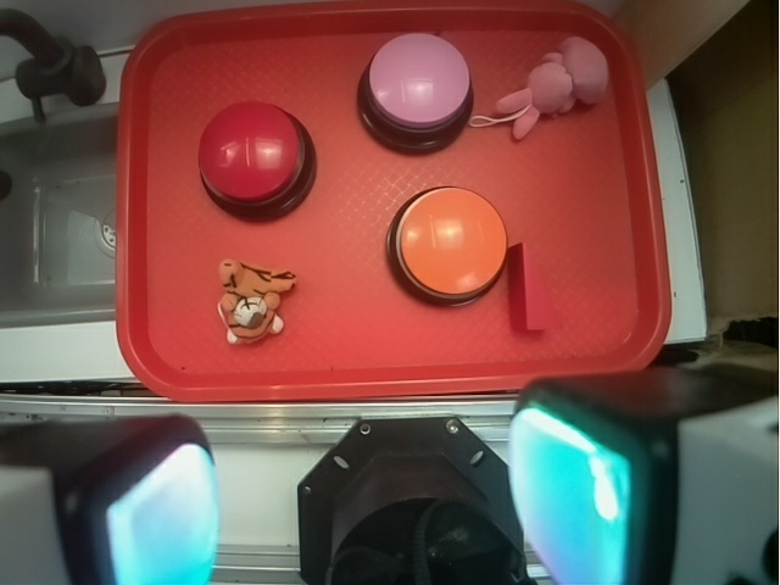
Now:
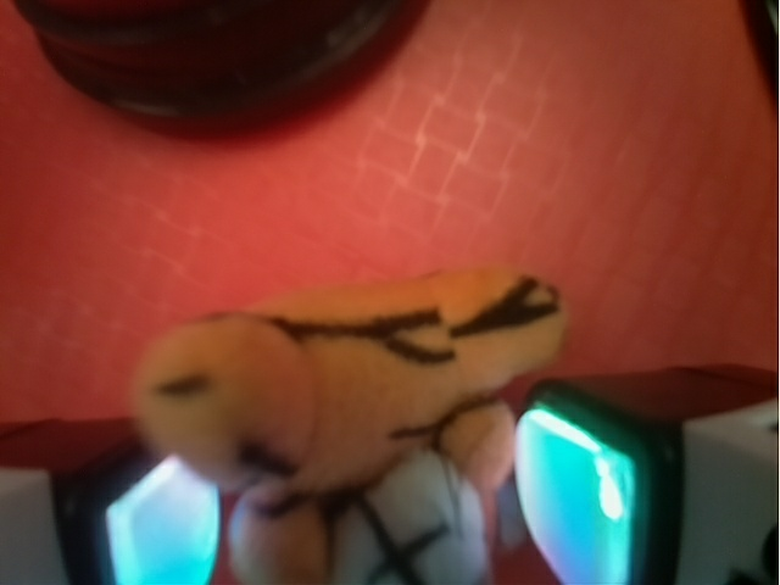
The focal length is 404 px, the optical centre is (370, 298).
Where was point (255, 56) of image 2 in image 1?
[254, 210]
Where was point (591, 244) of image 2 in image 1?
[316, 273]
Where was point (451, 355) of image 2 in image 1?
[270, 280]
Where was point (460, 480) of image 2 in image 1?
[263, 302]
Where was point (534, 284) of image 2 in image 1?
[289, 273]
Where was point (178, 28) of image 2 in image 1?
[240, 202]
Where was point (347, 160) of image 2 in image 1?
[269, 236]
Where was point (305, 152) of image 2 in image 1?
[260, 231]
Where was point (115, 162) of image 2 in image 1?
[212, 215]
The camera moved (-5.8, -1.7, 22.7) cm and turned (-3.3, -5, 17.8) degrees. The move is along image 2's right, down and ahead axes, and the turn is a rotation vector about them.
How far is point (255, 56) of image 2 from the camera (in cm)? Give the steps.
Match in image 1: (254, 210)
Lens distortion: too large to triangulate
Estimated depth ≈ 6.0 cm
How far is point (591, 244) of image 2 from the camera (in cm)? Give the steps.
Match in image 1: (316, 273)
Lens distortion: small
Corrected for the turn = (316, 273) rotated by (3.3, 5, -17.8) degrees = (342, 262)
Disparity in x = 342 − 591 = -249 px
Pixels from centre = 342 − 370 = -28 px
Depth = (focal length × move right − pixels from centre × move ahead) / disparity = (404 × (-5.8) − (-28) × 22.7) / (-249) = (-2343.2 − (-635.6)) / (-249) = -1707.6 / (-249) = 6.9 cm
